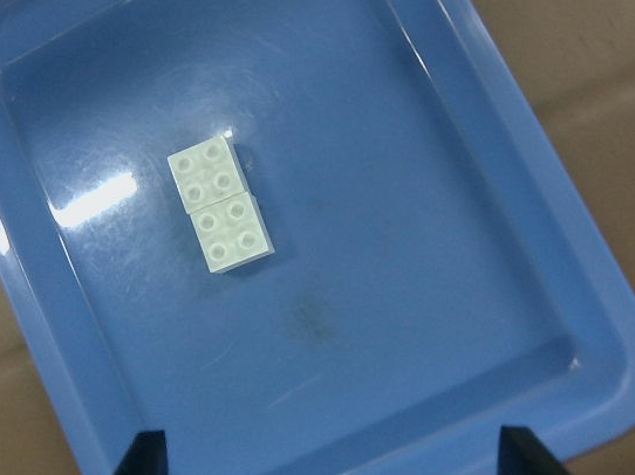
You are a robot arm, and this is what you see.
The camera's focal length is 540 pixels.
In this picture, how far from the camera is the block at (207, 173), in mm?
276 millimeters
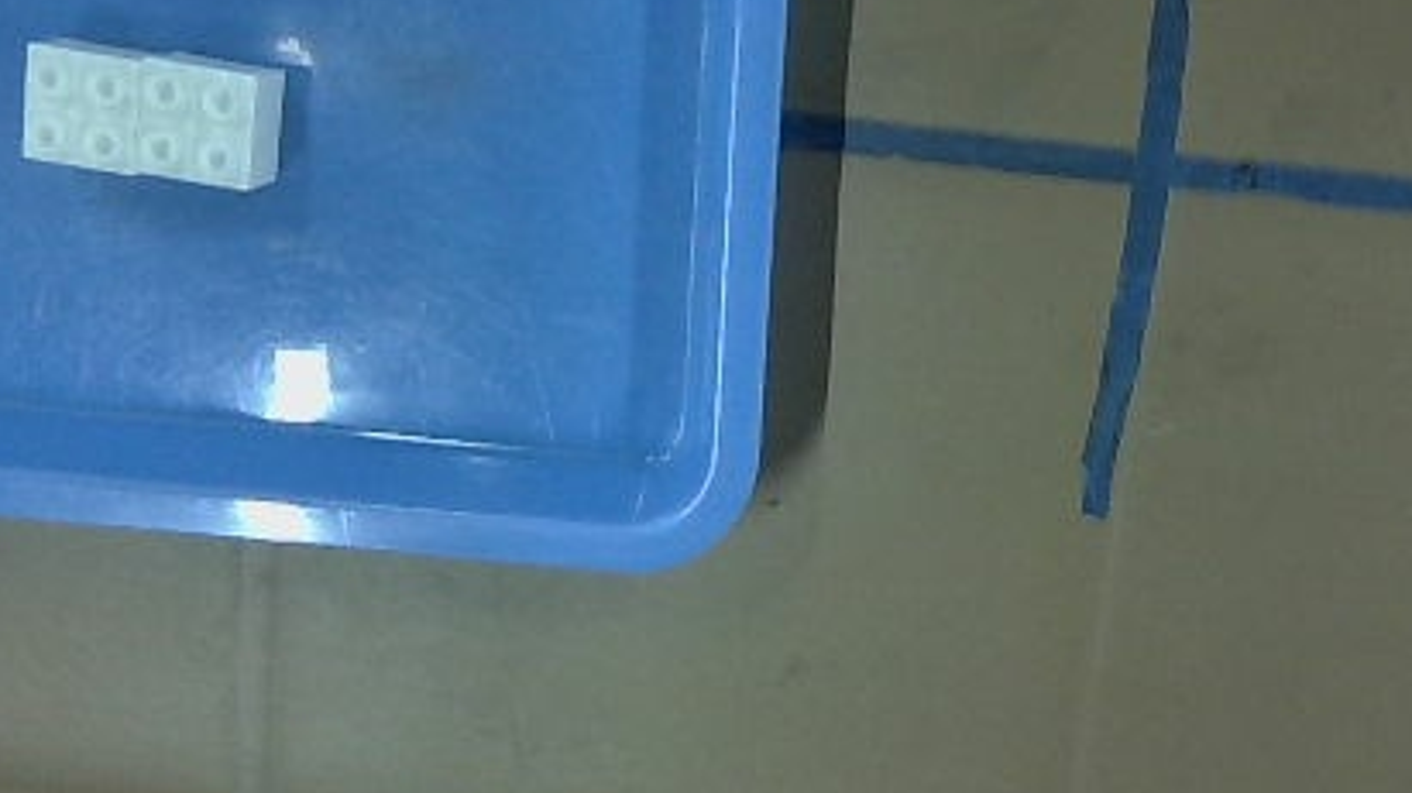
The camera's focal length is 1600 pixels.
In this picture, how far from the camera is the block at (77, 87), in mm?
433 millimeters
